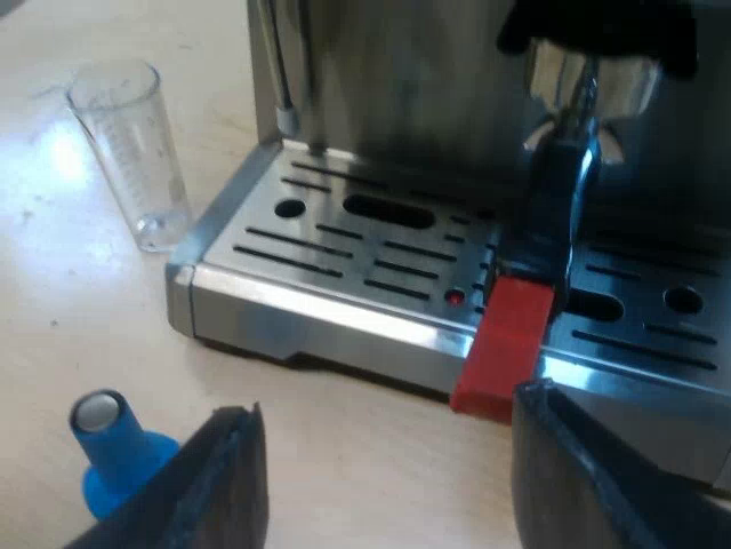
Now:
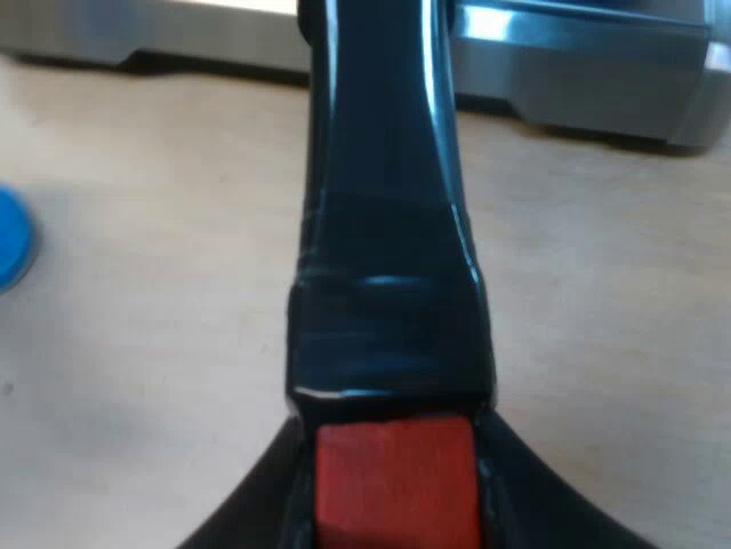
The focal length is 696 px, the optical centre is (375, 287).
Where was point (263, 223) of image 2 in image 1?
[369, 503]
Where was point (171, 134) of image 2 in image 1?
[308, 417]
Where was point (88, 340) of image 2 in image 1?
out of view
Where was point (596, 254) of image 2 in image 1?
out of view
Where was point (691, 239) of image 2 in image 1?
out of view
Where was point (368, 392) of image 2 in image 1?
moved
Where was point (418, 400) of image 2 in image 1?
moved
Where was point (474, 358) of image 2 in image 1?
on the gripper
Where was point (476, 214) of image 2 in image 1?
hidden
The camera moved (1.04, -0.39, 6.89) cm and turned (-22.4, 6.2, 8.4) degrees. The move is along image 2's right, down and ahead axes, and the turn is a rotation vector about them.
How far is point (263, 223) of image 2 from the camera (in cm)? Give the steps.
Match in image 1: (369, 503)
Lens distortion: small
Without the rotation = (369, 503) rotated by (22.4, -6.2, -8.4) degrees = (305, 229)
Disparity in x = 305 - 263 = 42 px
Pixels from centre = 305 - 375 = -70 px
Depth = (focal length * move right - pixels from centre * move ahead) / disparity = (696 * 1.04 - (-70) * 6.89) / 42 = (723.84 - (-482.3)) / 42 = 1206.14 / 42 = 28.7 cm
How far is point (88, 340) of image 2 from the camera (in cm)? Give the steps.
Match in image 1: out of view, so can't triangulate
Estimated depth: about 27.3 cm
